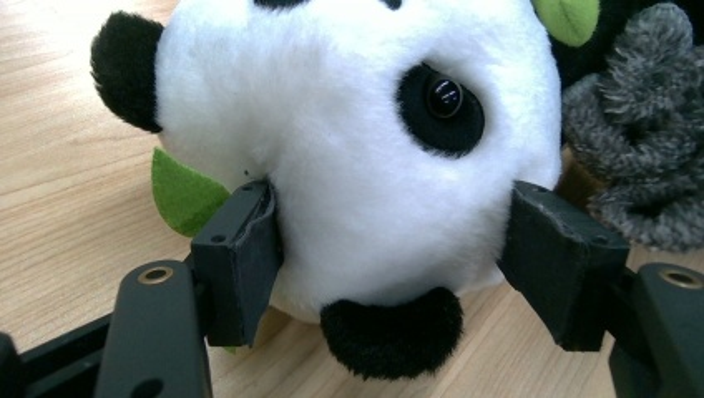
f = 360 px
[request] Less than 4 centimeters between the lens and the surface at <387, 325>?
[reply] no
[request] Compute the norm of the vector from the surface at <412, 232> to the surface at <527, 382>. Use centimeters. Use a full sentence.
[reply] As the crow flies, the surface at <412, 232> to the surface at <527, 382> is 10.2 centimeters.
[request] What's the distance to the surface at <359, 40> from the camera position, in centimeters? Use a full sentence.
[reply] The z-distance from the camera to the surface at <359, 40> is 8.5 centimeters.
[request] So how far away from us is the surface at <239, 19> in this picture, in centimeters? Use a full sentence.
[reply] From the viewpoint of this photo, the surface at <239, 19> is 9.4 centimeters away.
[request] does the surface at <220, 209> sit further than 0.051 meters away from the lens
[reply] yes
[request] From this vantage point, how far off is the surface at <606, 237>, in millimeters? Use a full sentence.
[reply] The estimated depth of the surface at <606, 237> from the camera is 66 millimeters.
